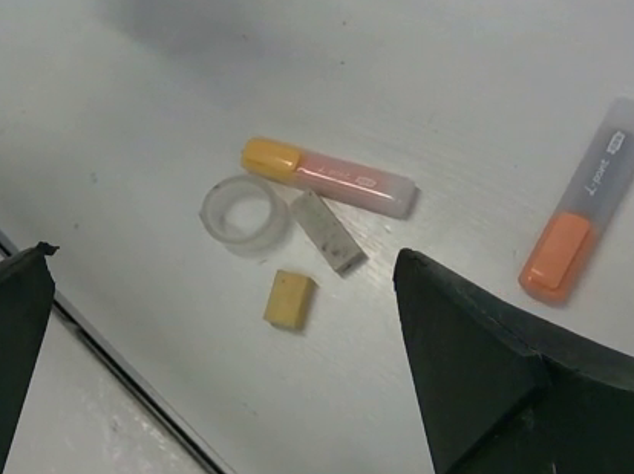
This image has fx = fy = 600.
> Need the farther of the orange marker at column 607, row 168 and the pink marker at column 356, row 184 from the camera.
The pink marker
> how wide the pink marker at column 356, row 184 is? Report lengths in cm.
2.4 cm
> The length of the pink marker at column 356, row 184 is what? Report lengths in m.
0.116 m
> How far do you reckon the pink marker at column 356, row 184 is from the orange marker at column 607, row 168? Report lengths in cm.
13.4 cm
